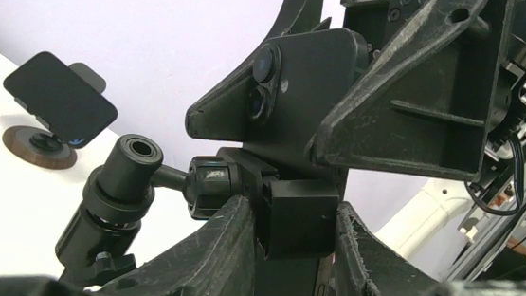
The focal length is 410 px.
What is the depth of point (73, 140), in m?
0.52
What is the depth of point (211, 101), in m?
0.19
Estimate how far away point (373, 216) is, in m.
0.81
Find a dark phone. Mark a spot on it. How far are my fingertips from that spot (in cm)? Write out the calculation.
Where the fingertips would meet: pixel (295, 204), depth ≈ 14.9 cm
Dark phone: pixel (53, 93), depth ≈ 53.5 cm
Forward = object depth − fingertip depth = 53.5 − 14.9 = 38.6 cm
Right of the fingertips ≈ -33.0 cm
Down from the fingertips ≈ -10.3 cm
Straight-line distance = √(forward² + right² + down²) = √(38.6² + (-33.0)² + (-10.3)²) = 51.8 cm
